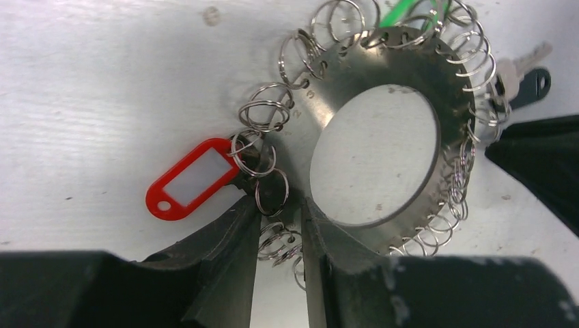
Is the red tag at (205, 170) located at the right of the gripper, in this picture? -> No
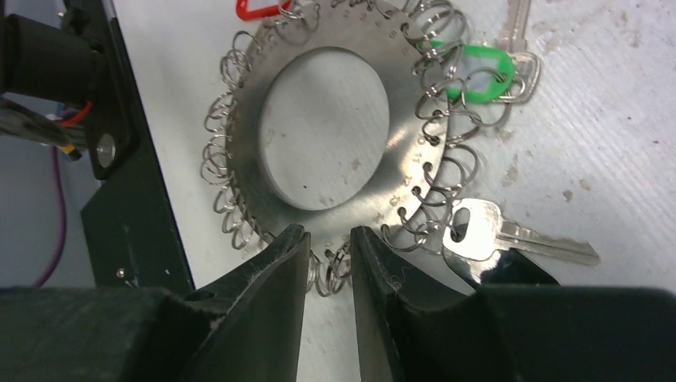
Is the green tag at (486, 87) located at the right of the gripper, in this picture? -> Yes
